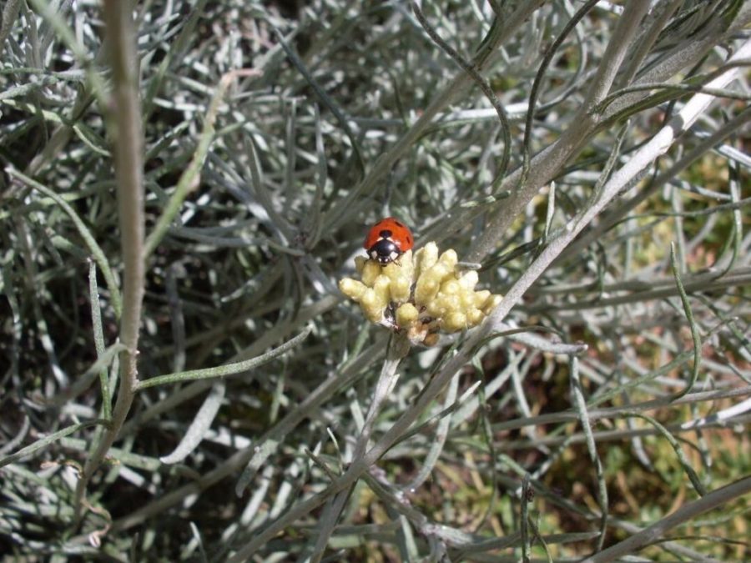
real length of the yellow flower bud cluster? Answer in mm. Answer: I'd guess 17 millimeters.
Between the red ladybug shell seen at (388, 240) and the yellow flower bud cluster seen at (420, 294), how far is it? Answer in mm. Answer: Close to 19 millimeters.
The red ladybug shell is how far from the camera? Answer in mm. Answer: That's 148 millimeters.
